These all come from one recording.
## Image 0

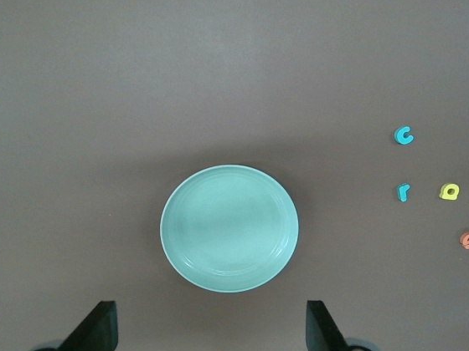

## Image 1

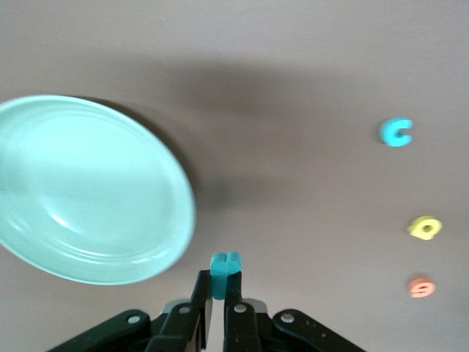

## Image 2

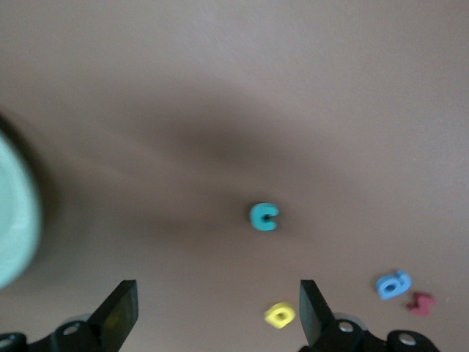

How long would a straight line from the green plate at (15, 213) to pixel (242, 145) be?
about 20.5 centimetres

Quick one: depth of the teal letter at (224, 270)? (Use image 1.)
about 15.7 centimetres

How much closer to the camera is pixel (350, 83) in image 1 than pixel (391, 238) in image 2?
4.7 centimetres

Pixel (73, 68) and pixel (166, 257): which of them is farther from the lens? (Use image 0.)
pixel (166, 257)

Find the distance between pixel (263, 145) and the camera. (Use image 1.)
about 25.4 centimetres

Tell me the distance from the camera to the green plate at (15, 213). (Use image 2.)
about 24.3 centimetres

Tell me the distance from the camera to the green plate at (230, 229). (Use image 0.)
about 48.1 centimetres

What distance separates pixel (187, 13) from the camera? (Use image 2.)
about 20.2 centimetres

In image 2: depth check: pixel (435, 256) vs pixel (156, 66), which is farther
pixel (435, 256)

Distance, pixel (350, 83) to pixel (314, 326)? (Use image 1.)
about 19.3 centimetres

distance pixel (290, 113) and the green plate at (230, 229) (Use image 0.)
about 18.8 centimetres

